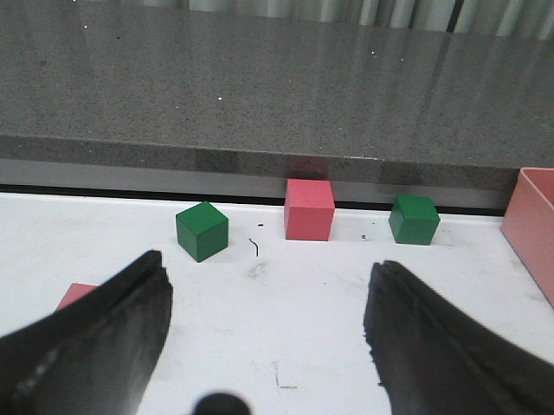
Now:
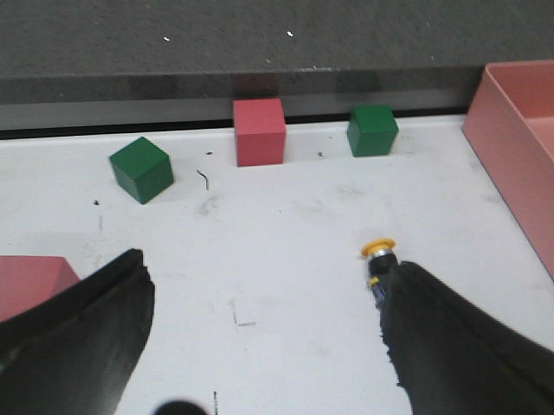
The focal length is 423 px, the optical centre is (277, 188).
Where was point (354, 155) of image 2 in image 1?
[396, 241]
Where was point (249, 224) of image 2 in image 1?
[294, 291]
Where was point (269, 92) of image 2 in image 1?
[320, 175]
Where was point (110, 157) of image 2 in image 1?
[176, 215]
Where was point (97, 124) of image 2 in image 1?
[164, 191]
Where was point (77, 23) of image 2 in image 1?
[162, 107]
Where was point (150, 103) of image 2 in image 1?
[214, 175]
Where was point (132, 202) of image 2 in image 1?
[188, 259]
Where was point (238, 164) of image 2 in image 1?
[287, 237]
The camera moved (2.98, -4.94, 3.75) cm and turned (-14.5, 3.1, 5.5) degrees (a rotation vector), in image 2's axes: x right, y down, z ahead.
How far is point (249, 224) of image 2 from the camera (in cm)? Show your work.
In image 1: (294, 291)
Lens distortion: small
Corrected for the turn = (294, 291) rotated by (14.5, -3.1, -5.5) degrees = (275, 181)
Disparity in y = 181 − 224 = -43 px
Pixels from centre = 181 − 188 = -7 px
Depth = (focal length × move down − pixels from centre × move ahead) / disparity = (423 × (-4.94) − (-7) × 3.75) / (-43) = (-2089.62 − (-26.25)) / (-43) = -2063.37 / (-43) = 48.0 cm
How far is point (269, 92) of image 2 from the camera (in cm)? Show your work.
In image 1: (320, 175)
Lens distortion: small
Corrected for the turn = (320, 175) rotated by (14.5, -3.1, -5.5) degrees = (291, 62)
Disparity in y = 62 − 92 = -30 px
Pixels from centre = 62 − 188 = -126 px
Depth = (focal length × move down − pixels from centre × move ahead) / disparity = (423 × (-4.94) − (-126) × 3.75) / (-30) = (-2089.62 − (-472.5)) / (-30) = -1617.12 / (-30) = 53.9 cm
